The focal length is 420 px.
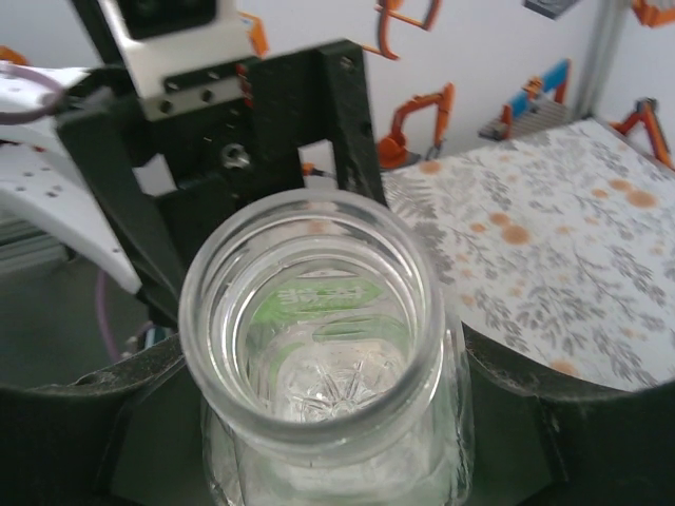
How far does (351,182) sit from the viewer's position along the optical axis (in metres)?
0.222

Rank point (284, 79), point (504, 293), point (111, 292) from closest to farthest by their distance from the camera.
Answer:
point (284, 79) → point (504, 293) → point (111, 292)

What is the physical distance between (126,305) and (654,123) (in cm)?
92.9

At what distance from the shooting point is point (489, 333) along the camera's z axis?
516 mm

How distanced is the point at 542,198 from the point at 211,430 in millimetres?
677

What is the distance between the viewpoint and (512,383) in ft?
0.243

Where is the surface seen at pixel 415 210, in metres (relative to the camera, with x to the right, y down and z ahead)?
(0.126, -0.069, 0.693)

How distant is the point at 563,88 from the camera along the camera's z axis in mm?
810

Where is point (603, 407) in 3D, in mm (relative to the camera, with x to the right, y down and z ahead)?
(30, 18, 46)

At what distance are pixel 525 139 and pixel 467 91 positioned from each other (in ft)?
0.467

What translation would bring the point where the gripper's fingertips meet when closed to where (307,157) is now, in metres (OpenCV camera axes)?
(-0.060, -0.200, 0.651)

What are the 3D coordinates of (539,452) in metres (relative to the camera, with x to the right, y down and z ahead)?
(0.030, 0.030, 0.061)

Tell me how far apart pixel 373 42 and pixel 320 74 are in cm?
52.9

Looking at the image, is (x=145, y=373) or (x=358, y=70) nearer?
(x=145, y=373)

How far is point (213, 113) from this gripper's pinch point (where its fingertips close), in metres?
0.123

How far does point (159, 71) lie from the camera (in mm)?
191

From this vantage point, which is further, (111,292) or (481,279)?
(111,292)

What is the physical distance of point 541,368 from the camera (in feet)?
0.279

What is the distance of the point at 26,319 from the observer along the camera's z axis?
0.669 meters

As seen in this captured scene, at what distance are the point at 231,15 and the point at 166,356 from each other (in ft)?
0.559

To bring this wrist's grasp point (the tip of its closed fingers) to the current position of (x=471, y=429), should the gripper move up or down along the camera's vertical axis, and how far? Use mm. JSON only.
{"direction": "down", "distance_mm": 21}

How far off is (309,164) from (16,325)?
56.6 cm

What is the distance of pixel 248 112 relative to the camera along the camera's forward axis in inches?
8.40

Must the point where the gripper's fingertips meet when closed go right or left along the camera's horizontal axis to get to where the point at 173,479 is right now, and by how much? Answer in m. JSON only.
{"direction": "left", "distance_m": 0.031}

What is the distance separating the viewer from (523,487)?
0.071m

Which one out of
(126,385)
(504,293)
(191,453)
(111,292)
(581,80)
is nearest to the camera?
(126,385)

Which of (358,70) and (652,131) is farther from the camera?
(652,131)
